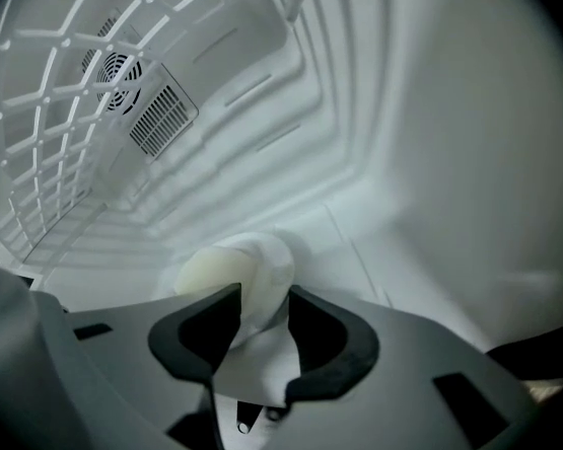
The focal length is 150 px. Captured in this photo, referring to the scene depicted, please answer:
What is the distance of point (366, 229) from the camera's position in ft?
0.401

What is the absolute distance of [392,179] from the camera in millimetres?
101

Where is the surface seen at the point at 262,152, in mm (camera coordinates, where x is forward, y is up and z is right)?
(166, 85, -22)

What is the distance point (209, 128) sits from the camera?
142 mm

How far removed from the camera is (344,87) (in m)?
0.086

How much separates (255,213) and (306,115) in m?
0.145

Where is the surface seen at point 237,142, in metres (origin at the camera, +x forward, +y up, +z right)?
(0.156, 0.094, -0.049)

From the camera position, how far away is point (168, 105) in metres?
0.116

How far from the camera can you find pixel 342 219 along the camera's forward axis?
14.2 centimetres

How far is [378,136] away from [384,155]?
1.5cm

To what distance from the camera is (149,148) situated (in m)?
0.144

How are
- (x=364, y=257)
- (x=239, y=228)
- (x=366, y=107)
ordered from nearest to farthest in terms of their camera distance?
(x=366, y=107) < (x=364, y=257) < (x=239, y=228)

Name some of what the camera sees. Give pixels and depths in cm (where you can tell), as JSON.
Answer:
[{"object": "food", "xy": [212, 266]}, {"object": "vent grille", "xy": [160, 120], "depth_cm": 12.4}, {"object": "plate", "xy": [267, 266]}]

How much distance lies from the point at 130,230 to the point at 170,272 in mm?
106

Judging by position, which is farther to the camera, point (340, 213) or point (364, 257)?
point (340, 213)

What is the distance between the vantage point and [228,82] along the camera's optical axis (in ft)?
0.366

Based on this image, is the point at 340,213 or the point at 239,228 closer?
the point at 340,213

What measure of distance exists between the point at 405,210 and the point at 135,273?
356mm
